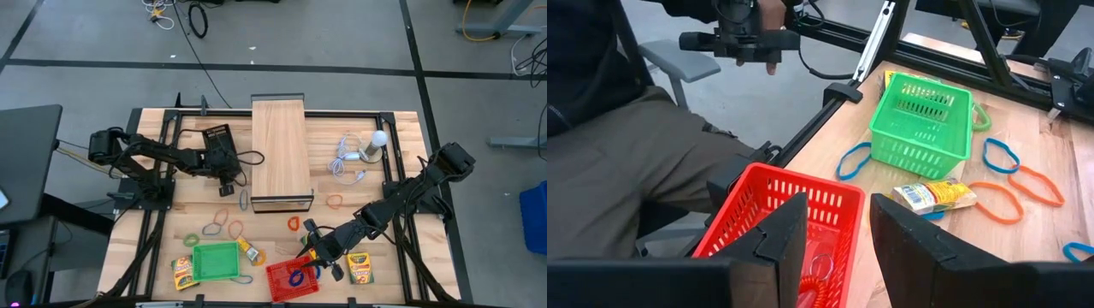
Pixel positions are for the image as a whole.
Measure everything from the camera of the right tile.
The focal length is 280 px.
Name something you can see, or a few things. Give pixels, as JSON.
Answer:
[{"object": "red basket", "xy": [771, 209]}]

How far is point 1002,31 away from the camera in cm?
71.7

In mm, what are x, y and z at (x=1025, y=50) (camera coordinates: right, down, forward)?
(566, -289, 747)

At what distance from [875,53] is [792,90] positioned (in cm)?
151.9

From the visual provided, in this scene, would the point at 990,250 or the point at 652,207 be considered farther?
the point at 652,207

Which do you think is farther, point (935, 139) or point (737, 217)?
point (935, 139)

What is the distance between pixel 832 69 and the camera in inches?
81.42

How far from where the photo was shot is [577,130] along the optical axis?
1.800ft

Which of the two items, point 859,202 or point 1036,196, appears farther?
point 1036,196

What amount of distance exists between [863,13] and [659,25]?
2.084 meters

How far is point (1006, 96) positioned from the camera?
488mm

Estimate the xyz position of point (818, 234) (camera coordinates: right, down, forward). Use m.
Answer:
(0.001, 0.079, 0.280)

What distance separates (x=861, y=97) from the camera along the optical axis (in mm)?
454

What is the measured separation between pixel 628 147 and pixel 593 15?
25.8 cm

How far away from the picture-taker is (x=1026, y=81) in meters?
0.498

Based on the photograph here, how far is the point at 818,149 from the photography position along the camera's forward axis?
0.368m

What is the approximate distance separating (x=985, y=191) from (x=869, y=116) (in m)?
0.186

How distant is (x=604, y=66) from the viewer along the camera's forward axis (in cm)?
56.2
